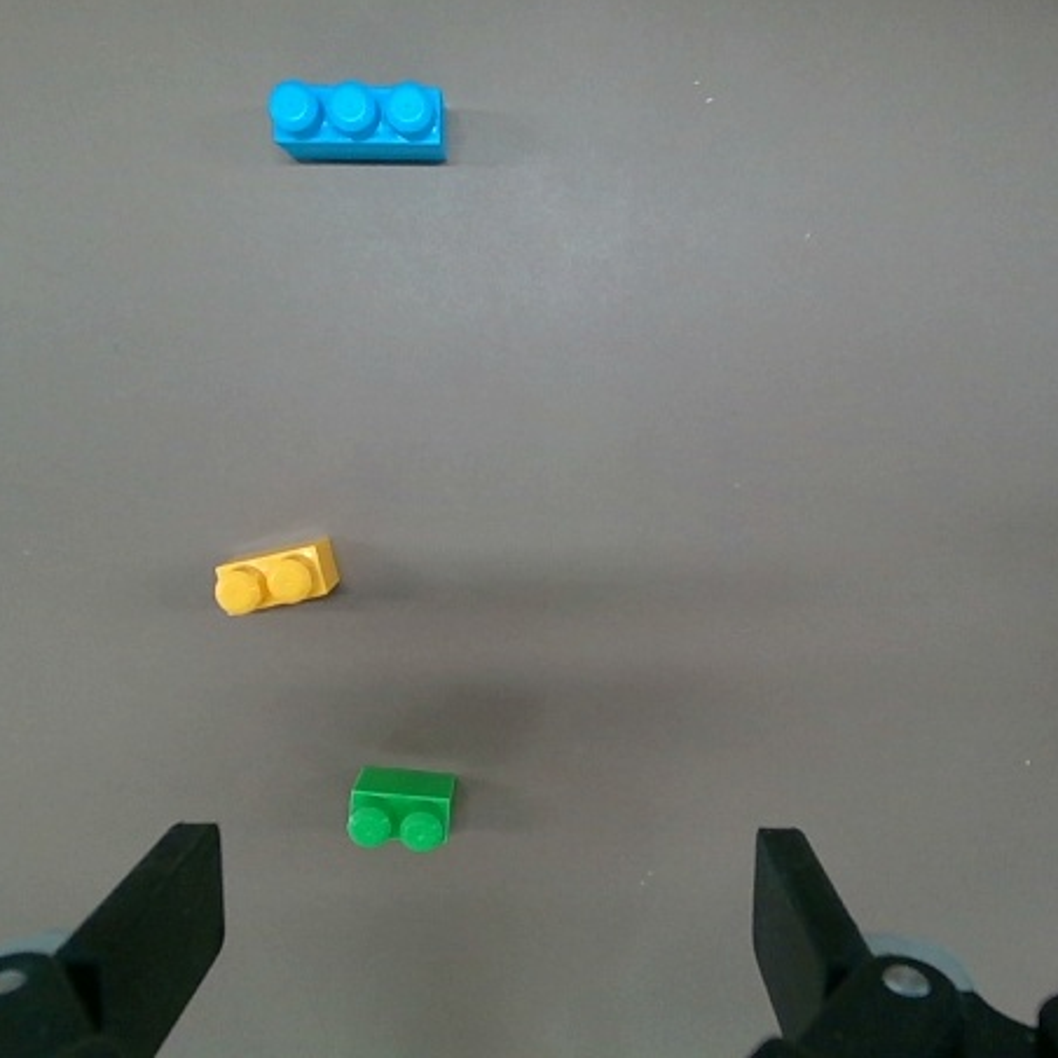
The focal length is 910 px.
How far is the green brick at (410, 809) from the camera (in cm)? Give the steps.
Actual size ≈ 6.3 cm
Edge pixels: (349, 804), (449, 813)
Size in the image = √((449 − 349)² + (813 − 804)²) = 100 px
Depth = focal length × actual size ÷ size in the image = 910 × 6.3 ÷ 100 = 57.3 cm
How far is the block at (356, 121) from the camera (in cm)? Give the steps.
Actual size ≈ 9.4 cm
Edge pixels: (272, 120), (443, 123)
Size in the image = √((443 − 272)² + (123 − 120)²) = 171 px
Depth = focal length × actual size ÷ size in the image = 910 × 9.4 ÷ 171 = 50.0 cm
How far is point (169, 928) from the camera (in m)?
0.129
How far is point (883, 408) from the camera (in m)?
0.577
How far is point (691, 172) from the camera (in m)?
0.553
